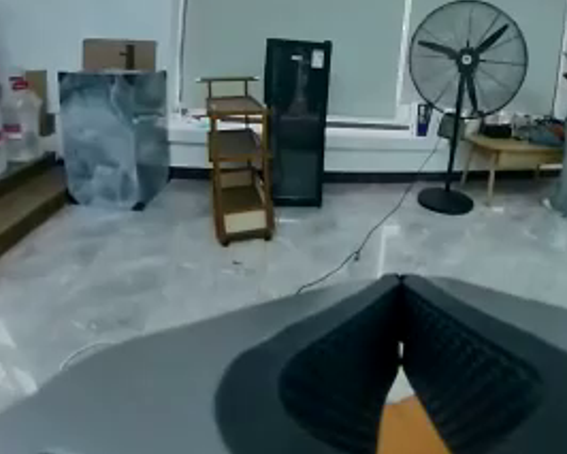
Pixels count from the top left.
**i need the depth for the spot at pixel (135, 94)
Measure in centimetres. Reply in plain English.**
In camera coordinates, the spot at pixel (135, 94) has a depth of 179 cm.

**Tell me the distance from the viewpoint to the spot at pixel (389, 79). Measure in centimetres. Reply in plain English.**
The camera is separated from the spot at pixel (389, 79) by 230 cm.

**distance from the spot at pixel (118, 209) to the spot at pixel (135, 94) in centimetres? Reply in plain English.**
The segment joining the spot at pixel (118, 209) and the spot at pixel (135, 94) has a length of 71 cm.

**What's the straight distance from the spot at pixel (389, 79) over to the spot at pixel (201, 109) in centimetres? Reply in plain English.**
The straight-line distance between the spot at pixel (389, 79) and the spot at pixel (201, 109) is 153 cm.

**Estimate the real-world distance between the spot at pixel (354, 50) and the spot at pixel (177, 11). Measure in centimetres. Reply in plain English.**
The real-world distance between the spot at pixel (354, 50) and the spot at pixel (177, 11) is approximately 138 cm.

